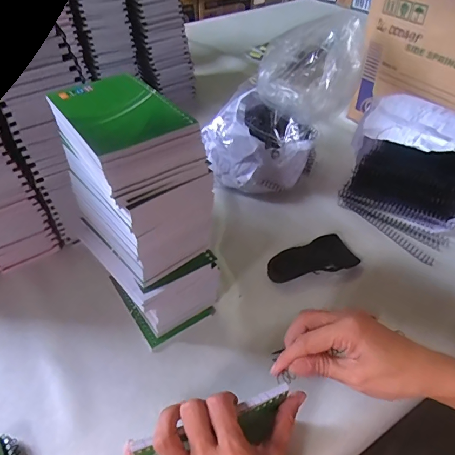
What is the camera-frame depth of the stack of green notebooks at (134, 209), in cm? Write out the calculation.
Edge pixels: (114, 76), (172, 336)
Real size across the line of sight ≈ 26.8 cm
Apparent size = √((172 - 114)² + (336 - 76)²) = 266 px
Focal length ≈ 380 px
Depth = focal length · real size / apparent size = 380 · 26.8 / 266 = 38.3 cm
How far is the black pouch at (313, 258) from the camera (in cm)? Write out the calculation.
Edge pixels: (268, 277), (359, 258)
Real size across the line of sight ≈ 12.2 cm
Apparent size = √((359 - 268)² + (277 - 258)²) = 93 px
Depth = focal length · real size / apparent size = 380 · 12.2 / 93 = 49.8 cm
